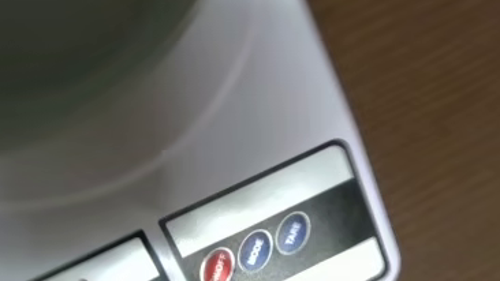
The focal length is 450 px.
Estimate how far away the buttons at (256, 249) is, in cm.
16.6
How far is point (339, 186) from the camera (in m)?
0.153
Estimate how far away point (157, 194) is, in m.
0.143
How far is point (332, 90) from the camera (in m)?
0.148
